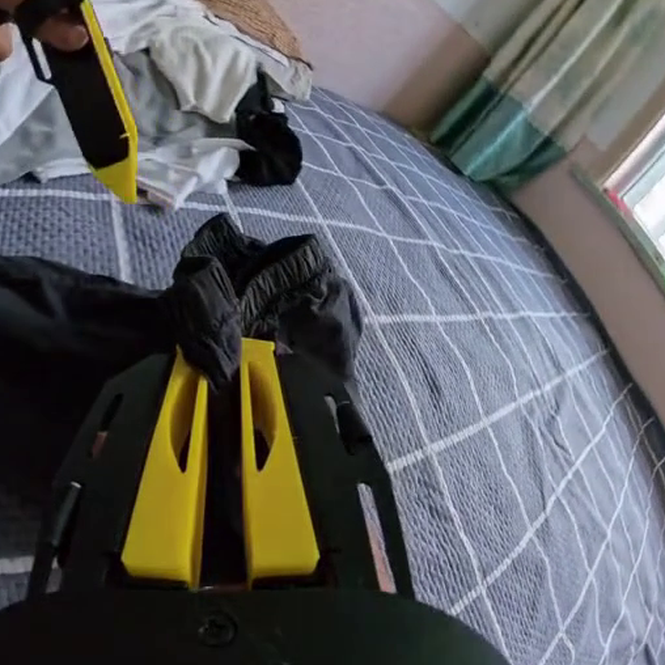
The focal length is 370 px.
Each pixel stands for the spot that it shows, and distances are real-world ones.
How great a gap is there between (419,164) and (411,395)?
109.3cm

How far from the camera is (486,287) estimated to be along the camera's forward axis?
3.005 ft

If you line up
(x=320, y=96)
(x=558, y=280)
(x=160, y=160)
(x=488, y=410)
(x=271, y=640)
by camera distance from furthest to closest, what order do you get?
(x=558, y=280)
(x=320, y=96)
(x=488, y=410)
(x=160, y=160)
(x=271, y=640)

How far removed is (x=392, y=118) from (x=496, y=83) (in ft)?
1.801

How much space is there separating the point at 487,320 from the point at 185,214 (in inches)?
25.99

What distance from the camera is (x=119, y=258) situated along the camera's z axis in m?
0.345

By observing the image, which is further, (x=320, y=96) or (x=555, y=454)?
(x=320, y=96)

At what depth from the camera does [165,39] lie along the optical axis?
1.338 ft

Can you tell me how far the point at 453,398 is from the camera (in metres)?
0.562

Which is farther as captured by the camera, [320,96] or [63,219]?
[320,96]

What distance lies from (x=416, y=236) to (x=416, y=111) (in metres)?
1.280

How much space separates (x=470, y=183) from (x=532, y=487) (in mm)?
1452

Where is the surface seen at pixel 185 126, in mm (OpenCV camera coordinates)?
(-201, -308, 459)

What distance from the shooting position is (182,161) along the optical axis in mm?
452

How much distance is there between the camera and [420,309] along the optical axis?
0.643 metres

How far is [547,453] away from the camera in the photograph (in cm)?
68.3

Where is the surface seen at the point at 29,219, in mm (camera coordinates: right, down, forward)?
(-324, -133, 297)

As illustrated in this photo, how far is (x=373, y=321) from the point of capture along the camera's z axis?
21.49 inches

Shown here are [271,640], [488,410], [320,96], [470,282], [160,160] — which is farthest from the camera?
[320,96]

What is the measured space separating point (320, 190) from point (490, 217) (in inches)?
40.91

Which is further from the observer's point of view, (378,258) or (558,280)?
(558,280)

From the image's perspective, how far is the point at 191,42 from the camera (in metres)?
0.432

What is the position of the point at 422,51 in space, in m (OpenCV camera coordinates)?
(0.479, -1.252, 1.394)
